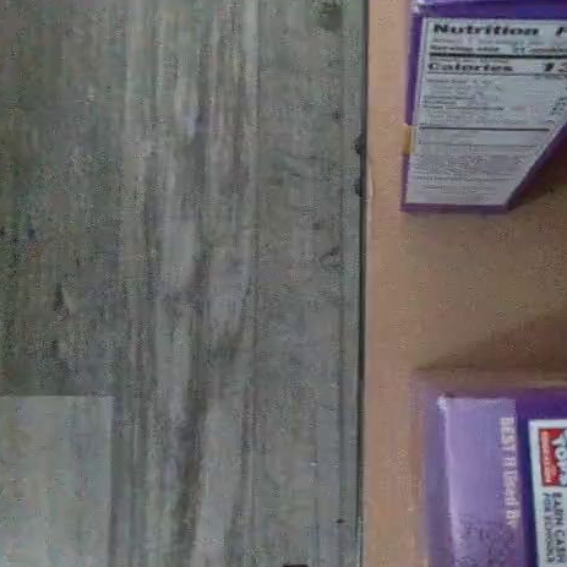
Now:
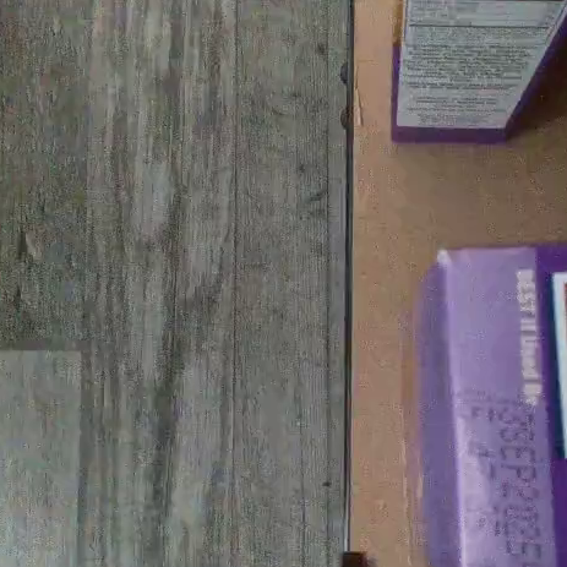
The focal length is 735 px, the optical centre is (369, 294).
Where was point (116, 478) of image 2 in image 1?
[145, 514]
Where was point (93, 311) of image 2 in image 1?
[124, 359]
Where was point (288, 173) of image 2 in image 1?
[305, 229]
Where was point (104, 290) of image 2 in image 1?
[135, 339]
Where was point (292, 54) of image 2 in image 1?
[309, 120]
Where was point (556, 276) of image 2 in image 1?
[531, 422]
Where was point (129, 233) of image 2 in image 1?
[158, 285]
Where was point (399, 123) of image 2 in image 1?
[409, 200]
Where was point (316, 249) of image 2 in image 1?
[331, 300]
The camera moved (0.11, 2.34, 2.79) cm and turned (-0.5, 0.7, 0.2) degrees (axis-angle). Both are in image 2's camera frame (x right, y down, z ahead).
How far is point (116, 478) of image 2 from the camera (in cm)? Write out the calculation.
In image 1: (145, 514)
Lens distortion: small
Without the rotation = (145, 514) rotated by (0.5, -0.7, -0.2) degrees = (137, 509)
Parallax in y = 509 - 478 = 31 px
Pixels from centre = 509 - 294 = 215 px
Depth = (focal length × move down - pixels from centre × move ahead) / parallax = (735 × 2.34 - 215 × 2.79) / 31 = (1719.9 - 599.85) / 31 = 1120.05 / 31 = 36.1 cm
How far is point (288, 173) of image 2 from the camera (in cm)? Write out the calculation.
In image 1: (305, 229)
Lens distortion: small
Without the rotation = (305, 229) rotated by (0.5, -0.7, -0.2) degrees = (296, 223)
Parallax in y = 223 - 173 = 50 px
Pixels from centre = 223 - 294 = -71 px
Depth = (focal length × move down - pixels from centre × move ahead) / parallax = (735 × 2.34 - (-71) × 2.79) / 50 = (1719.9 - (-198.09)) / 50 = 1917.99 / 50 = 38.4 cm
